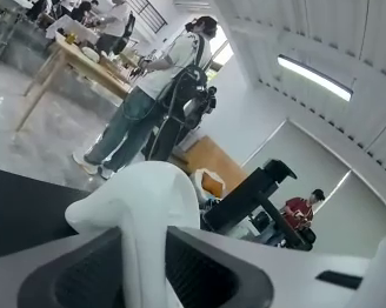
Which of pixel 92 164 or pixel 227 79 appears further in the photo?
pixel 227 79

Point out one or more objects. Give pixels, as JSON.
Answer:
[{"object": "cup", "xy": [153, 305]}]

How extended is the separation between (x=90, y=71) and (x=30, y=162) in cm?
78.2

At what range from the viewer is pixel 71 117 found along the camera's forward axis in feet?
5.73

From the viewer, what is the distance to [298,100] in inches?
143.33

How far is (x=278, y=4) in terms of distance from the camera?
1888 mm

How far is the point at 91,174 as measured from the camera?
1352 mm

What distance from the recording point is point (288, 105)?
12.748 ft

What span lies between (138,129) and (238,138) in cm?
326.6

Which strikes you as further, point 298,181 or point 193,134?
point 193,134

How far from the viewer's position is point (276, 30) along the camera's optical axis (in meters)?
2.32

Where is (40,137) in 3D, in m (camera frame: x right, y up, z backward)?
(-1.241, 0.122, -1.105)

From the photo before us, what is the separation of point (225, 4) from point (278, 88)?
7.283ft

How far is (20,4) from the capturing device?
78.0 cm

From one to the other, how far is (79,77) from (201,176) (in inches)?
105.88

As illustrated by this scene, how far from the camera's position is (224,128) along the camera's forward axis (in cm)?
445.6

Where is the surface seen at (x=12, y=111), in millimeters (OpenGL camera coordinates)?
(-1481, 344, -953)

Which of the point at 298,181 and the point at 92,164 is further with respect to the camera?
the point at 298,181
